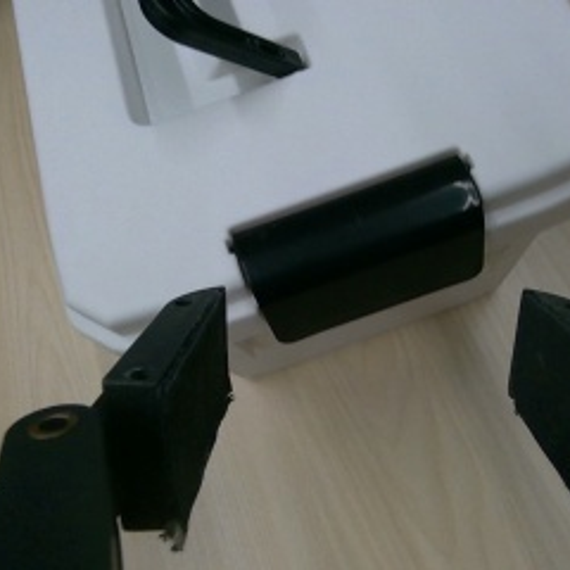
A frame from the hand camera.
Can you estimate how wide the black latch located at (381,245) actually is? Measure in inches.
I'd say 1.4 inches.
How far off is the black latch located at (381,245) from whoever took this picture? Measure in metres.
The depth is 0.139 metres.
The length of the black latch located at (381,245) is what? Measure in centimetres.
I'd guess 6.5 centimetres.
